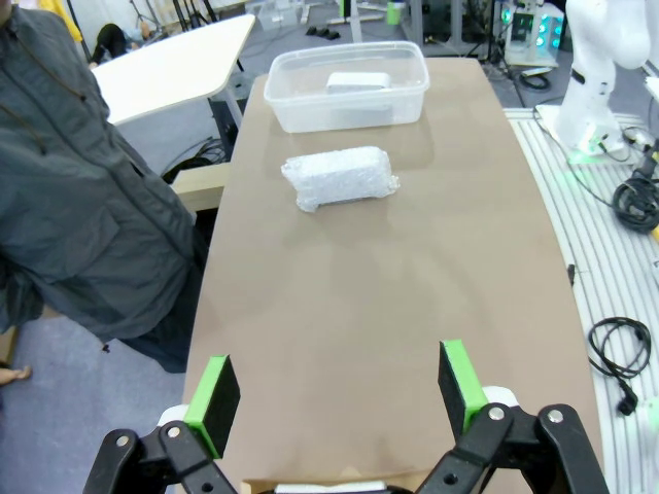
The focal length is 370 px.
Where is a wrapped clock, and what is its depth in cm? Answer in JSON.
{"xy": [340, 175], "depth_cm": 59.0}
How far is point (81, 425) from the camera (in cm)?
134.5
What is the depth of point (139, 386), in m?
1.432
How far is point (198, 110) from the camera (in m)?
2.521
